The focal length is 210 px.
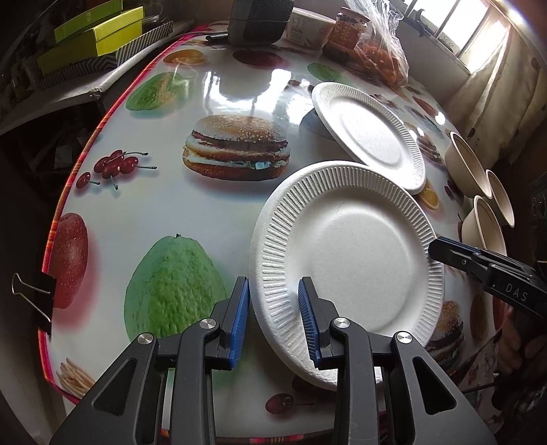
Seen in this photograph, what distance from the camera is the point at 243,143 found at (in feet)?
0.574

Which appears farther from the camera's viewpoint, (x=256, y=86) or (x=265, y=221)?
(x=256, y=86)

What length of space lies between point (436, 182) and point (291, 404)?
1.038ft

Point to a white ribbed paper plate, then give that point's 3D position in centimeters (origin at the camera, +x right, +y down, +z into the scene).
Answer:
(348, 259), at (5.5, 2.2, 14.5)

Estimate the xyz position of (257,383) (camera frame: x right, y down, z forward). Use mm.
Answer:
(-9, 98, 109)

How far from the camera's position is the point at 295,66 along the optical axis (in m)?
0.263

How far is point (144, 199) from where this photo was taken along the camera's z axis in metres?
0.137

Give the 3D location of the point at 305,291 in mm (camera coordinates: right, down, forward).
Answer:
(17, 32, 105)

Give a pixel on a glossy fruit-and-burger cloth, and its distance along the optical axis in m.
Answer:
(164, 191), 0.143 m

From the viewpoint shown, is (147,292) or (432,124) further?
(432,124)

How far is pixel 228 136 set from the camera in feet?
0.575

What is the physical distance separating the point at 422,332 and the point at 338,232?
0.366 feet

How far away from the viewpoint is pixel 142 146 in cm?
15.3

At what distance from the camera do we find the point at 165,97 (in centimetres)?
18.2

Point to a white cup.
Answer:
(307, 29)

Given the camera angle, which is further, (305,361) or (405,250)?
(405,250)

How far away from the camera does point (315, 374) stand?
0.324ft

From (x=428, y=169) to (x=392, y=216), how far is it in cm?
15.9

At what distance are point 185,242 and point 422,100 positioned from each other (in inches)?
25.61

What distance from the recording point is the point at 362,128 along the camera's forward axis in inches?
8.42
